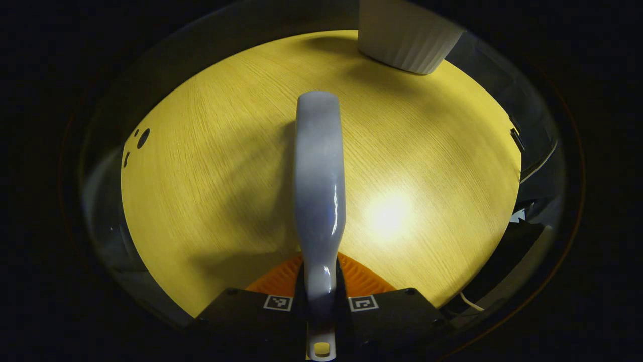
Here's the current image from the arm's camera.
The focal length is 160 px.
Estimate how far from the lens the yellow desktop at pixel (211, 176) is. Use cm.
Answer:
17.8
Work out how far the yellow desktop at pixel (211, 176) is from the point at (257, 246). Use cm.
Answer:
11.9
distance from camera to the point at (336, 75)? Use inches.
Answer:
8.0
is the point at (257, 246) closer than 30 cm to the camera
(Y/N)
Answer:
Y
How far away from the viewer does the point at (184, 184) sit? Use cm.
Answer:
17.4
